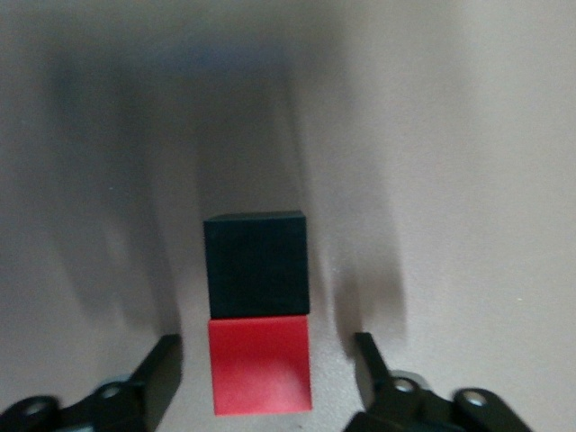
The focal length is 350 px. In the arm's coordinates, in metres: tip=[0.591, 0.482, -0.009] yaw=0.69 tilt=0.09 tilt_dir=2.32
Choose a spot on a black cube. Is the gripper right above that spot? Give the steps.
Black cube: pixel (256, 256)
Spot straight below the gripper: (267, 344)
Gap right in the image ≈ 0.000 m
Gap up in the image ≈ 0.048 m
Image right, in the arm's axes = (cos(yaw), sin(yaw)) = (cos(0.69), sin(0.69)) = (0.771, 0.637)
Image up, in the arm's axes = (-sin(yaw), cos(yaw)) = (-0.637, 0.771)
Move = gap right × image right + gap up × image up = 0.000 × (0.771, 0.637) + 0.048 × (-0.637, 0.771) = (-0.031, 0.037) m
New position = tip + move = (0.591, 0.482) + (-0.031, 0.037) = (0.560, 0.519) m
Distance to move = √((-0.031)² + 0.037²) = 0.048 m
Lined up (within 0.02 m)? 0.048 ≥ 0.02, so no
